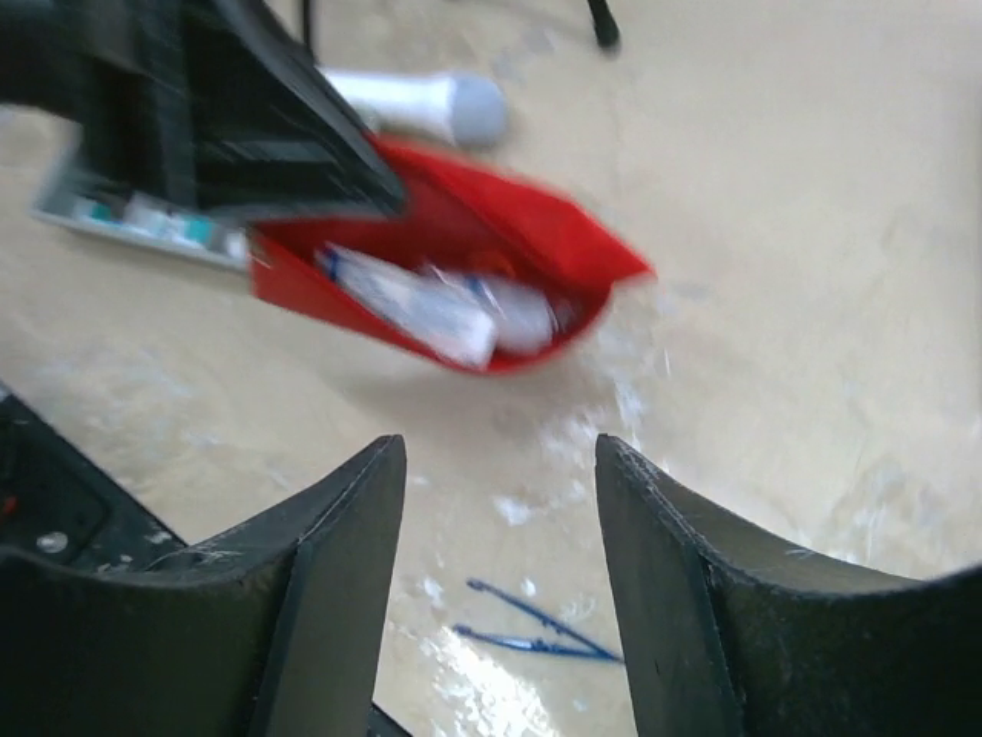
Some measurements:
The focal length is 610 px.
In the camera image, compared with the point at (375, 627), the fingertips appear higher.
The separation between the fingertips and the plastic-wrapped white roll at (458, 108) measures 33.9 centimeters.
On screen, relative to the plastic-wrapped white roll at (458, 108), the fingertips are lower.
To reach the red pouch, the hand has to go left.
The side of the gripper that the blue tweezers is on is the right.
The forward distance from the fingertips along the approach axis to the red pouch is 11.8 centimeters.
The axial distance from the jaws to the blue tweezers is 2.1 centimeters.
